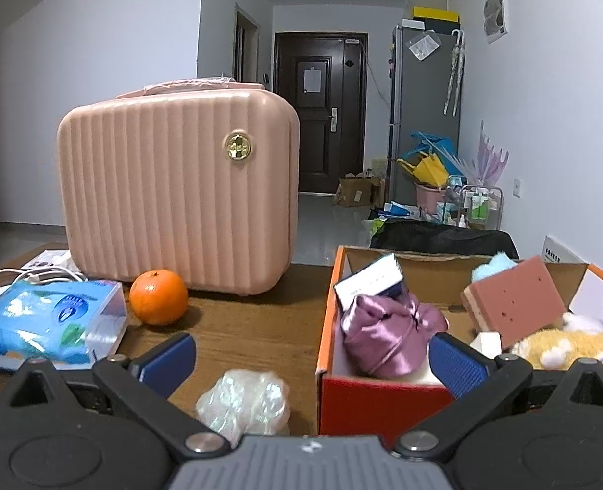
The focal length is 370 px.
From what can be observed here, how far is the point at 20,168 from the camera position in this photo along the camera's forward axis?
2.795m

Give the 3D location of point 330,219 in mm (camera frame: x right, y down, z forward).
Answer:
(288, -259, 3684)

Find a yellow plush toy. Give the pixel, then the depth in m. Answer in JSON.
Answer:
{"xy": [565, 347], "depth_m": 0.230}

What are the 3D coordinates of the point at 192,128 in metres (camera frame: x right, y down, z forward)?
(-0.114, -0.121, 0.357)

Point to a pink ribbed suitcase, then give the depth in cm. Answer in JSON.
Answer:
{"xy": [178, 192], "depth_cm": 38.1}

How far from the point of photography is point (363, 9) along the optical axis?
12.599ft

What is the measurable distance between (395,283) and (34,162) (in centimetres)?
370.1

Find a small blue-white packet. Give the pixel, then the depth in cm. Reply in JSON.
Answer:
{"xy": [369, 283], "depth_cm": 27.7}

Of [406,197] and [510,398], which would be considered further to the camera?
[406,197]

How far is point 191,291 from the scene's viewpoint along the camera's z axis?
17.39 inches

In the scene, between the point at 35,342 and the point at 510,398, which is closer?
the point at 510,398

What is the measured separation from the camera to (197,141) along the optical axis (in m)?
0.360

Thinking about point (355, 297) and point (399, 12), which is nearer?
point (355, 297)

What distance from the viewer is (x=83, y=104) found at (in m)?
2.522

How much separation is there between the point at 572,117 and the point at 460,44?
175.8cm

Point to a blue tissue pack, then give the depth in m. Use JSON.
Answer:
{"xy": [51, 322], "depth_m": 0.256}

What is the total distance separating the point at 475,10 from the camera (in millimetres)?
2011

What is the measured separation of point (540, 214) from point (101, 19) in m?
3.332

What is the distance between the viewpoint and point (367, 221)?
9.934 feet

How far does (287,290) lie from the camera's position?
455 mm

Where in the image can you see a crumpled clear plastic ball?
(244, 403)

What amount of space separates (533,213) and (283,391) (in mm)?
1605

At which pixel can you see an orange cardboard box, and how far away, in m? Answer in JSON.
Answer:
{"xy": [326, 325], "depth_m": 0.243}
